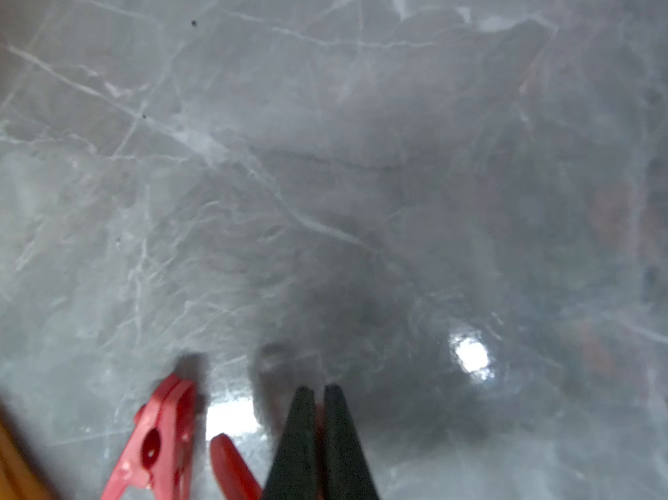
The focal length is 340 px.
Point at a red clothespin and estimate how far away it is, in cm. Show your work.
Pixel: (152, 465)
Edges: (126, 444), (191, 472)
Span in pixels = sqrt((191 - 126)^2 + (472 - 444)^2) = 71 px
Real span: about 2.2 cm
Distance = focal length * real span / span in pixels = 340 * 2.2 / 71 = 10.5 cm
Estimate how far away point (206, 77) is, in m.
0.10
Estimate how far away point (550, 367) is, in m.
0.10
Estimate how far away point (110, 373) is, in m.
0.11
